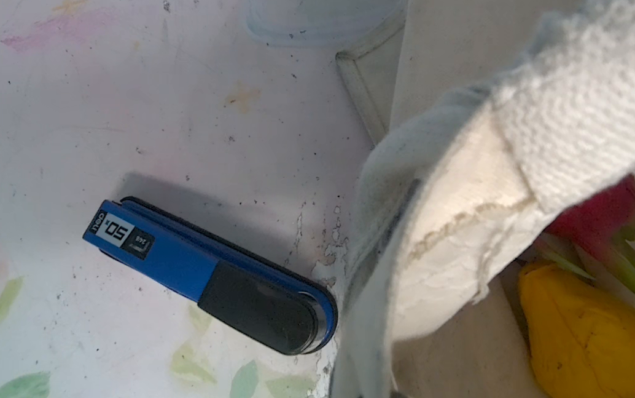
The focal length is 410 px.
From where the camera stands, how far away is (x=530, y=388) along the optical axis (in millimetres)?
207

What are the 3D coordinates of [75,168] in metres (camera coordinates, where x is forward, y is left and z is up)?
(0.299, 0.154, 0.021)

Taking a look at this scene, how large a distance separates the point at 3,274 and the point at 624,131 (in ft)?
1.11

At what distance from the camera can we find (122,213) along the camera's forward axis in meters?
0.25

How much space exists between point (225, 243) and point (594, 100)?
223 millimetres

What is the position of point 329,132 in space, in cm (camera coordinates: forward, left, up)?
(29.0, -1.0, 4.4)

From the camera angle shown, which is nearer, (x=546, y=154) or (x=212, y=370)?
(x=546, y=154)

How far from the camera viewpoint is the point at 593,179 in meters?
0.06

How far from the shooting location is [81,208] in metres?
0.29

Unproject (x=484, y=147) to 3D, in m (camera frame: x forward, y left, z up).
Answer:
(0.066, -0.028, 0.008)

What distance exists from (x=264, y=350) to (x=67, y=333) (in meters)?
0.12

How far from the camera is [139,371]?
0.913 ft

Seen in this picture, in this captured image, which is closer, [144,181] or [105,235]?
[105,235]

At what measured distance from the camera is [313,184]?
0.28 metres

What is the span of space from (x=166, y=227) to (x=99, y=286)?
7.5 cm

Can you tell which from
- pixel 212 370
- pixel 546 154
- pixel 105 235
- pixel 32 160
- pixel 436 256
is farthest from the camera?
pixel 32 160

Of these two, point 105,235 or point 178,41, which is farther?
point 178,41

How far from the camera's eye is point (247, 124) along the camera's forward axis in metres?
0.29

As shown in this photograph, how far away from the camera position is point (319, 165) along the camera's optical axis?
0.941 feet

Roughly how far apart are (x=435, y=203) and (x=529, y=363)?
0.19m

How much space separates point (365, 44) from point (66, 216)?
217mm

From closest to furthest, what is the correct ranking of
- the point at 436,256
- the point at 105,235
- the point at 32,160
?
the point at 436,256, the point at 105,235, the point at 32,160

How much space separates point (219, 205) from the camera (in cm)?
28.7
